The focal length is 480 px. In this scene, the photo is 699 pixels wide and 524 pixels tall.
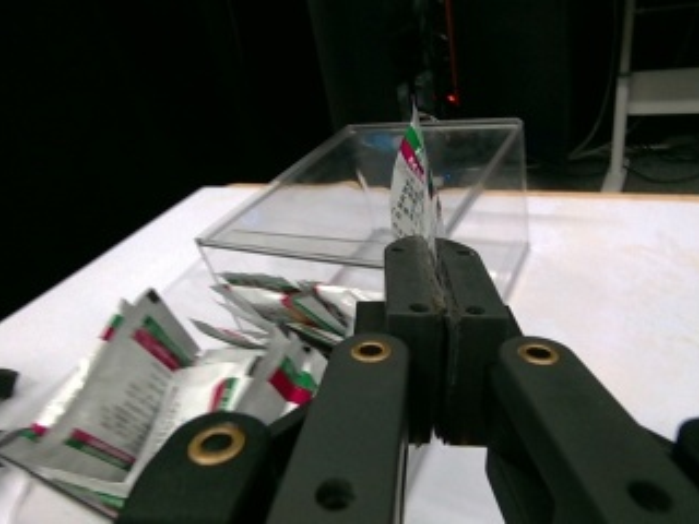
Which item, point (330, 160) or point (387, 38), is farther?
point (387, 38)

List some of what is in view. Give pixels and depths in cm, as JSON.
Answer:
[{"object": "box", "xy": [287, 219], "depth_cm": 36.0}]

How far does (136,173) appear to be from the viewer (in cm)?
124.8

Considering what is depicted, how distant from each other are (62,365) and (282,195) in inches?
9.66

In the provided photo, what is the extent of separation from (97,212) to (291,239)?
1.07 m

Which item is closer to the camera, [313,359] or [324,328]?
[313,359]

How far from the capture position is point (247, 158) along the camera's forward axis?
4.943 ft

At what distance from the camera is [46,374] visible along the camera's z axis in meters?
0.41

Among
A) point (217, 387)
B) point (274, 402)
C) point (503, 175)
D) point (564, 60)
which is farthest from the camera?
point (564, 60)

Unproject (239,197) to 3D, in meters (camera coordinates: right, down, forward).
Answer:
(-0.143, -0.084, 0.634)

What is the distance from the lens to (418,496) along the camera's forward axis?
0.24 m

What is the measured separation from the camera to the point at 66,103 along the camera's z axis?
3.615ft

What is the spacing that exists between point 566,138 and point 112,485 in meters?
1.73

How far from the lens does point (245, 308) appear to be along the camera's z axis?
0.29 metres

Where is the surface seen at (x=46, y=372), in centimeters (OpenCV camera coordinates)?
(-25.2, 9.2, 41.5)

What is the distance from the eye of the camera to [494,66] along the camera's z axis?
1681mm

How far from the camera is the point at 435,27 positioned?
1840 millimetres

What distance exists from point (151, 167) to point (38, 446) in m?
1.19
